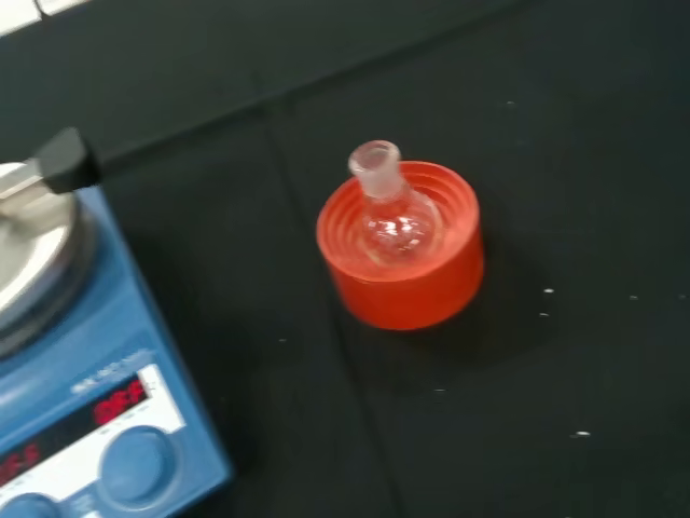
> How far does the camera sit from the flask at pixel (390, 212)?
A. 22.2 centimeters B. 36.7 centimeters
B. 36.7 centimeters
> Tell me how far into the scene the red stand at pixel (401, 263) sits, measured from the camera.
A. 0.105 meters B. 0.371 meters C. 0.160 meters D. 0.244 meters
B. 0.371 meters
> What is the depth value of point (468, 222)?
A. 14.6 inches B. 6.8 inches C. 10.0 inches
A. 14.6 inches
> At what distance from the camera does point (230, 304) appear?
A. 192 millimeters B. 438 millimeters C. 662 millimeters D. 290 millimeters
B. 438 millimeters
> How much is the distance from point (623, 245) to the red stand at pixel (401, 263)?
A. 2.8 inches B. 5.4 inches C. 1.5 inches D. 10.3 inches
B. 5.4 inches
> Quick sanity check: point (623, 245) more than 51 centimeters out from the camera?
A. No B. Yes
A. No
